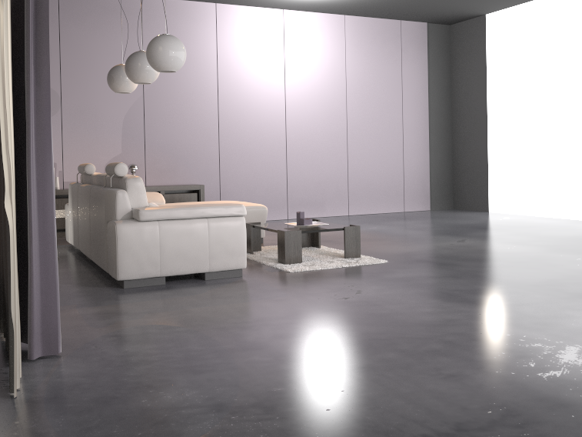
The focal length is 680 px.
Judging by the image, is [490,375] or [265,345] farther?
[265,345]

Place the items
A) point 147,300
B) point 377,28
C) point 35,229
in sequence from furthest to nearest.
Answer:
point 377,28
point 147,300
point 35,229

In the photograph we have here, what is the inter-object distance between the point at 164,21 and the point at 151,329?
20.5 ft

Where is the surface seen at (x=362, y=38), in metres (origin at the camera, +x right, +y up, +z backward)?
(1.08, 2.73, -10.11)

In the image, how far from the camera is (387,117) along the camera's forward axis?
10373 mm

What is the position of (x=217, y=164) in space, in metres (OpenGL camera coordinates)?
(-1.00, 0.74, -9.31)

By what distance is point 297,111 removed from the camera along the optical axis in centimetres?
974

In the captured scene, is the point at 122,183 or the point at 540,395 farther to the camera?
the point at 122,183

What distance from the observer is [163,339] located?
11.0ft

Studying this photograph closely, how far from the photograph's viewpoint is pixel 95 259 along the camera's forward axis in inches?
214

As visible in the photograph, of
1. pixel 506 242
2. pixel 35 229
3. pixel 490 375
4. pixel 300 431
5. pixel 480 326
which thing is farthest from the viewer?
pixel 506 242

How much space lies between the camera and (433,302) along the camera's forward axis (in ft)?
13.1

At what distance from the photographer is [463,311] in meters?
3.74

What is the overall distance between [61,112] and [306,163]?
3.38 m

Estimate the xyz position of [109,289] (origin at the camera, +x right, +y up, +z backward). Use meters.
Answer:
(-1.22, -0.47, -4.72)

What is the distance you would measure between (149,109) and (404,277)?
16.9 ft

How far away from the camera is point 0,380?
9.23 ft

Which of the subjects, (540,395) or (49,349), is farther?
(49,349)

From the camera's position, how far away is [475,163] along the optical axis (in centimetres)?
1045

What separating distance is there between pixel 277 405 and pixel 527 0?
8294 millimetres

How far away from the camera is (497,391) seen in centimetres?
246

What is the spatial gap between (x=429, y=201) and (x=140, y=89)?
15.8 feet

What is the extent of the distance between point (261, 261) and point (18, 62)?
2833mm
